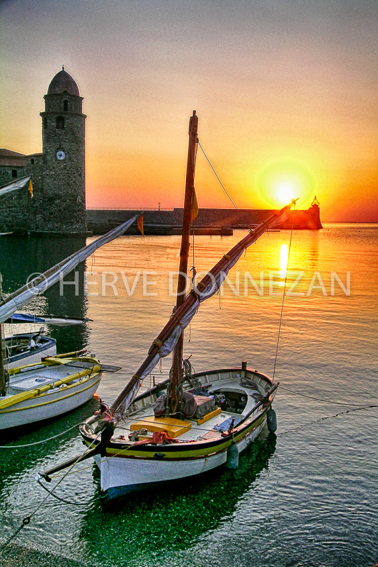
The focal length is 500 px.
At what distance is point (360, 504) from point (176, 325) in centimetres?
580

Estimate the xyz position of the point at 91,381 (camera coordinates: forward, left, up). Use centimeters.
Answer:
(1591, 308, -311)

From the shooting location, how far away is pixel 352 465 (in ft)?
43.0

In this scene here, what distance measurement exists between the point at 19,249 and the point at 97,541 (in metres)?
58.5

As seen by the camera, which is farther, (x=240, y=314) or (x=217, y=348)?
(x=240, y=314)

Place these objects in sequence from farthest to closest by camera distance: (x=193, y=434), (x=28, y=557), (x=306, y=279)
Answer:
(x=306, y=279), (x=193, y=434), (x=28, y=557)

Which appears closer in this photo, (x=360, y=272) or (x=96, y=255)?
(x=360, y=272)

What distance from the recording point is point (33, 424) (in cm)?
1434

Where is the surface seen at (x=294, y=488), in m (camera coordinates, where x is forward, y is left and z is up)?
(12.00, -2.52, -4.88)

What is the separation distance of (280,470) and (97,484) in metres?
4.58

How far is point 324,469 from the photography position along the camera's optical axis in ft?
42.4

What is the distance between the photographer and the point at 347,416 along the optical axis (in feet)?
53.2

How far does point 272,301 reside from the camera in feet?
127

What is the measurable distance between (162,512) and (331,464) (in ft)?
16.4

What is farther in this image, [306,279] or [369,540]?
[306,279]

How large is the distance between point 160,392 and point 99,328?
46.3 ft

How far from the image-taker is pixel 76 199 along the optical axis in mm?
77688

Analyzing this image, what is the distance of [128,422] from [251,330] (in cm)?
1696

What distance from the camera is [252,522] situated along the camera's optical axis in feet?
34.7

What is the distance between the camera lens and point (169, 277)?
5006cm

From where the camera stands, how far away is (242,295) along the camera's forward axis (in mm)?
40844

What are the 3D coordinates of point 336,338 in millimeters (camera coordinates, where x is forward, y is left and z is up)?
(26797, -7839, -2917)

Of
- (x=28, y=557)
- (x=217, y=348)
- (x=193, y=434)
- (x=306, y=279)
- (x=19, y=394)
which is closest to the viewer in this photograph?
(x=28, y=557)
